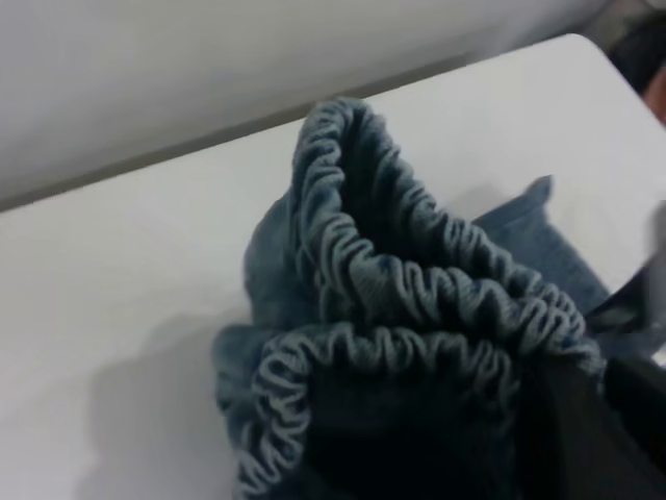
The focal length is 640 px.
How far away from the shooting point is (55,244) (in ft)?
1.461

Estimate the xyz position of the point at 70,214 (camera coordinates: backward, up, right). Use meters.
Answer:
(-0.461, 0.031, -0.193)

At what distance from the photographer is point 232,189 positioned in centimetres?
52.4

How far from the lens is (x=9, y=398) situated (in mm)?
387

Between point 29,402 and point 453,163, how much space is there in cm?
43.0

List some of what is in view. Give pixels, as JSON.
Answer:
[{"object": "gathered elastic waistband", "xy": [416, 271]}]

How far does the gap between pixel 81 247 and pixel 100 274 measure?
0.025 m

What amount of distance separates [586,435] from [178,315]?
1.277 ft

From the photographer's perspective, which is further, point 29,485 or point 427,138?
point 427,138

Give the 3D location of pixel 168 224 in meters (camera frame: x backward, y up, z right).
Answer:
(-0.485, 0.025, -0.130)

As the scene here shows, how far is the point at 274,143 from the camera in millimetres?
566

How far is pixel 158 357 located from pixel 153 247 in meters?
0.086

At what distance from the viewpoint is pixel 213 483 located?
40.3 cm

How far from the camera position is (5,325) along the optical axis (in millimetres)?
407

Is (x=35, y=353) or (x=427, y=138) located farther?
(x=427, y=138)

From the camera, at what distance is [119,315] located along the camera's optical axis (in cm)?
43.7

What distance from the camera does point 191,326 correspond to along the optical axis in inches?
17.78

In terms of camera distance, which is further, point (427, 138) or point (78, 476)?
point (427, 138)
